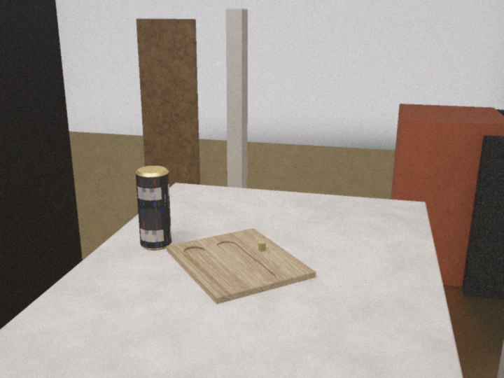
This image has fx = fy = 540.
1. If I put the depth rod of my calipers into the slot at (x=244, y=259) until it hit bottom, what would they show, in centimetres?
0.3 centimeters
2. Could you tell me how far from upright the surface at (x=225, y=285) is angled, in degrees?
90°
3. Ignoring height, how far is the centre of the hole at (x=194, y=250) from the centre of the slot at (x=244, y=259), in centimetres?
8.9 centimeters
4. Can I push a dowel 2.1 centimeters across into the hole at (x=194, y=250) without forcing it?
yes
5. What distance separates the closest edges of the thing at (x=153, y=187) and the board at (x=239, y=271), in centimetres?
0.7 centimeters
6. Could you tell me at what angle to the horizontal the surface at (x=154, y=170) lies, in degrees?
1°
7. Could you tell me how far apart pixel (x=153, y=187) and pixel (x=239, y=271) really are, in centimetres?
19.5 centimeters
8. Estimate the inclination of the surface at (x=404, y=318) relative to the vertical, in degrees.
90°
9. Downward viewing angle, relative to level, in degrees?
18°
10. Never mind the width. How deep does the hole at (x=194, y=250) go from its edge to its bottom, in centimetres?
0.4 centimeters
